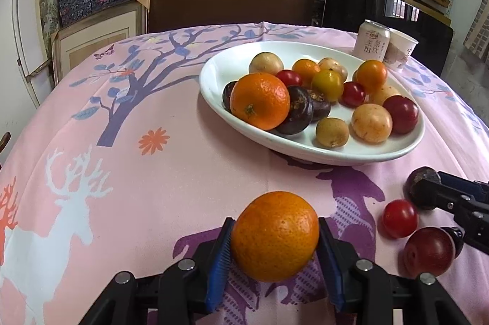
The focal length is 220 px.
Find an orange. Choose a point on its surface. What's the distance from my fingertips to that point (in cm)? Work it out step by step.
Where the fingertips would meet: at (273, 227), depth ≈ 13.1 cm
Orange: at (274, 236), depth ≈ 8.8 cm
Forward = object depth − fingertip depth = 8.8 − 13.1 = -4.3 cm
Right of the fingertips ≈ 0.0 cm
Down from the fingertips ≈ -0.7 cm
Distance = √(forward² + right² + down²) = √((-4.3)² + 0.0² + (-0.7)²) = 4.4 cm
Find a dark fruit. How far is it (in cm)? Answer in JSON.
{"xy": [300, 114], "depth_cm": 16.8}
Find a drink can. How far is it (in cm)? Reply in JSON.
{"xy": [373, 37], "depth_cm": 32.5}
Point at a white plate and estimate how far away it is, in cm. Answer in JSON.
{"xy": [227, 66], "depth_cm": 24.3}
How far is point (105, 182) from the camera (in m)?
0.146
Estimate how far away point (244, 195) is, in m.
0.156
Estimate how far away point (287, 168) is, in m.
0.176
